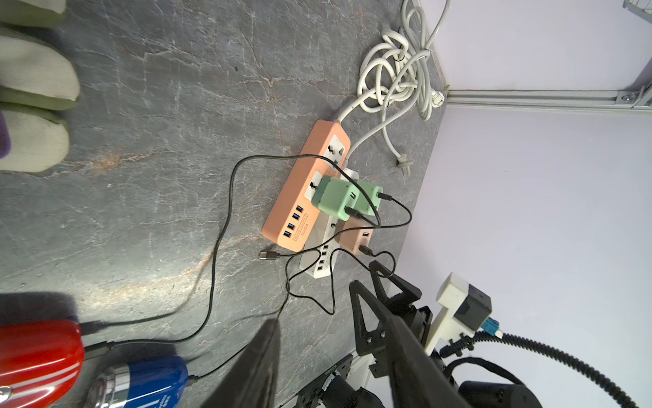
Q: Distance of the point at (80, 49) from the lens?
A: About 14.0 cm.
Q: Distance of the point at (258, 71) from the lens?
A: About 22.8 cm.
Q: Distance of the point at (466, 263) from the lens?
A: About 67.4 cm.
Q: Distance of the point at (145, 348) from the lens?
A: About 21.2 cm.
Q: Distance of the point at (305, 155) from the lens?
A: About 25.4 cm.
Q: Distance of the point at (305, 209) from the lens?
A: About 28.5 cm.
